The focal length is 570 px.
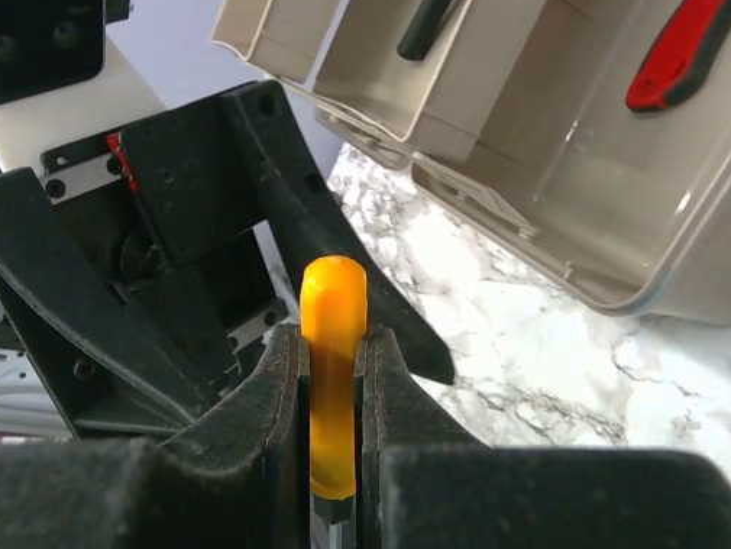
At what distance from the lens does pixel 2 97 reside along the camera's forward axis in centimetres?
17.0

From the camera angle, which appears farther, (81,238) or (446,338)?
(446,338)

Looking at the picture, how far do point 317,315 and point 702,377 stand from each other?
0.895 feet

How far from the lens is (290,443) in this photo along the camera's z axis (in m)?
0.07

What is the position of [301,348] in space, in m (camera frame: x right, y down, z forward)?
(-0.013, 0.016, 0.120)

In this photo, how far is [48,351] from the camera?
0.17 metres

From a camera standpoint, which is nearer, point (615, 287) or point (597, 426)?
point (615, 287)

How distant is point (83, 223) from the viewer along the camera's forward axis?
18.2 centimetres

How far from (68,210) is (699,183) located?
1.084 feet

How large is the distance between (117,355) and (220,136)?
0.292ft

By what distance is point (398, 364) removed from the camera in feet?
0.36

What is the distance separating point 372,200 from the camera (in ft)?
2.17

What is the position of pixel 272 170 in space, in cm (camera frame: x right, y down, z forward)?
(-3.2, -3.6, 19.7)

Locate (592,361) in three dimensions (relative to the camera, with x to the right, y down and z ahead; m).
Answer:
(0.147, 0.056, 0.368)

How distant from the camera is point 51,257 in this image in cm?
15.2

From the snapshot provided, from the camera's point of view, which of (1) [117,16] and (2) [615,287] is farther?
(2) [615,287]

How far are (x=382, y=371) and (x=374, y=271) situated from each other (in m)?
0.09

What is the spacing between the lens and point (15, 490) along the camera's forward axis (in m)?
0.03

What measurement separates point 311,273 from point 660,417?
10.97 inches

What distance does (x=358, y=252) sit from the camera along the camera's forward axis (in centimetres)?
19.3

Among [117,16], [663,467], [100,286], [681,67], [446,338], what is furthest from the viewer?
[446,338]

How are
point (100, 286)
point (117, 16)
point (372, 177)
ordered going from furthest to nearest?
point (372, 177)
point (117, 16)
point (100, 286)

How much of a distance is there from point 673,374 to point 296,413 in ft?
0.99
